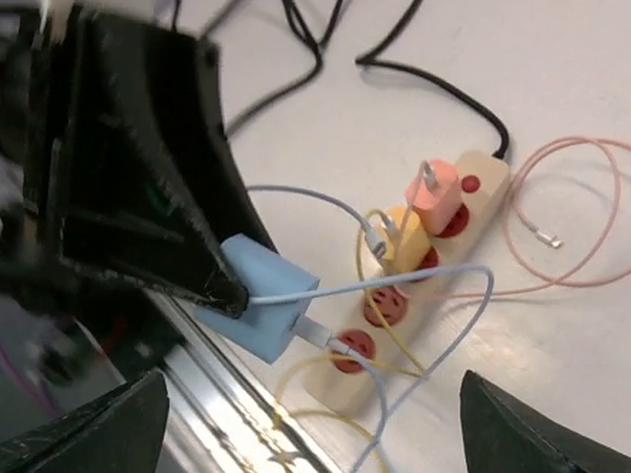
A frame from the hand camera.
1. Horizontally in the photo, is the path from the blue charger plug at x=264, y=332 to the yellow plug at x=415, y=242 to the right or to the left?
right
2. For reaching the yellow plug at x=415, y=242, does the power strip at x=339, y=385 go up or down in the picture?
up
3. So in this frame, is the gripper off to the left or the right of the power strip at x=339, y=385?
left
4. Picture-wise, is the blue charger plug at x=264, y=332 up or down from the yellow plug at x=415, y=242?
down
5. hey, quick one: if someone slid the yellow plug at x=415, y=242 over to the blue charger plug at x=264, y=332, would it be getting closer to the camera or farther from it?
closer
